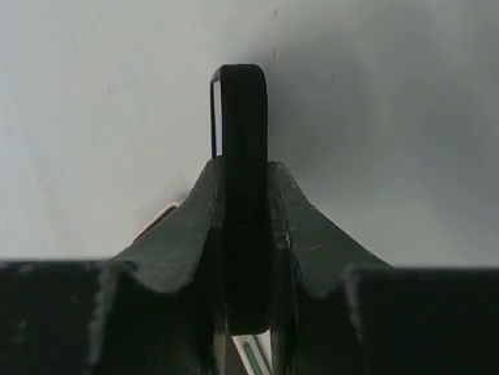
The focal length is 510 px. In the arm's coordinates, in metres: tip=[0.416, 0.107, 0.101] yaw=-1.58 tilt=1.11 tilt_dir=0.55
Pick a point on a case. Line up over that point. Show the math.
Case: pixel (243, 101)
Spot straight below the gripper: (403, 155)
Error right in the picture ≈ 0.000 m
Error up in the picture ≈ 0.022 m
Picture right, in the arm's axes = (cos(yaw), sin(yaw)) = (cos(-1.58), sin(-1.58)) = (-0.009, -1.000)
Picture up, in the arm's axes = (-sin(yaw), cos(yaw)) = (1.000, -0.009)
Move = error right × picture right + error up × picture up = 0.000 × (-0.009, -1.000) + 0.022 × (1.000, -0.009) = (0.022, 0.000) m
Goal = tip + move = (0.416, 0.107) + (0.022, 0.000) = (0.438, 0.107) m
Distance to move = √(0.022² + 0.000²) = 0.022 m
Lined up to begin with (within 0.02 m)? 0.022 ≥ 0.02, so no
